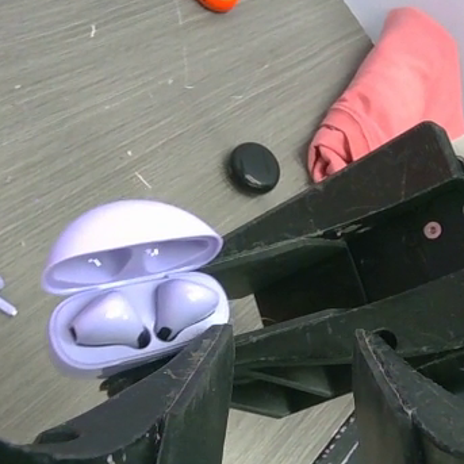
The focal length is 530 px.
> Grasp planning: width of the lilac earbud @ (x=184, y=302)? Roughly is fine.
16 mm
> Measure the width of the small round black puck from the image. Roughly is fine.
46 mm
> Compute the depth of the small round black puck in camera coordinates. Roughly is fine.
468 mm
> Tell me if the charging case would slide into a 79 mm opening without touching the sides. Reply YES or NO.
YES
